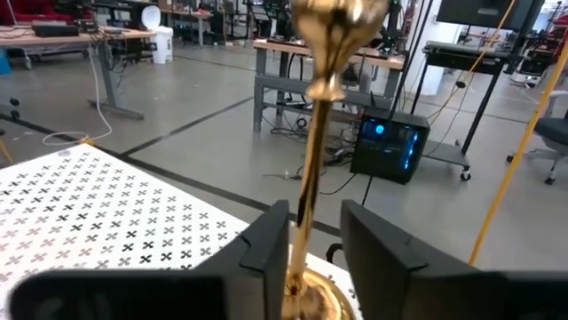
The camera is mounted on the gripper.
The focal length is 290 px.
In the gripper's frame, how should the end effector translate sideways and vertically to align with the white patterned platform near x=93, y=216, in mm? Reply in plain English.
The sideways and vertical offset from the gripper's axis to the white patterned platform near x=93, y=216 is 142mm to the left and 48mm down.
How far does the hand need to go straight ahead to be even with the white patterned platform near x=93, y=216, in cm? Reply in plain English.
For the fingertips to be even with the white patterned platform near x=93, y=216, the arm must advance 7.4cm.
